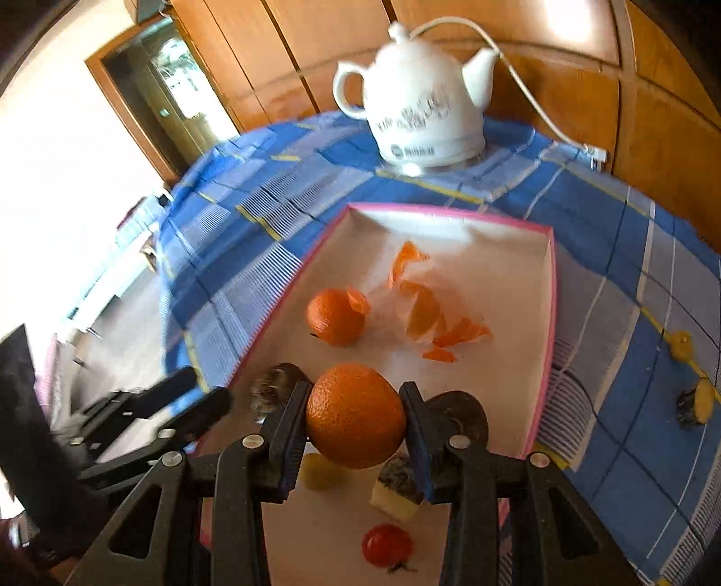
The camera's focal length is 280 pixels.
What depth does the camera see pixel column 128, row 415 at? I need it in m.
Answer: 0.127 m
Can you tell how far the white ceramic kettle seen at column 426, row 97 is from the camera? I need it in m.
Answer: 0.217 m
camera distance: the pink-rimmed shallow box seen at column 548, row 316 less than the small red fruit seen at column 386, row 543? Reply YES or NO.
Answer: NO
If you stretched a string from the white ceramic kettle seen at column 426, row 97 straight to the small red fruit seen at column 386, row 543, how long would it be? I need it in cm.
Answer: 36.6 cm
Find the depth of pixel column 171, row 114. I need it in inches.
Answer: 95.0 in
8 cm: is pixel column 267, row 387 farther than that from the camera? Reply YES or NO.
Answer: YES
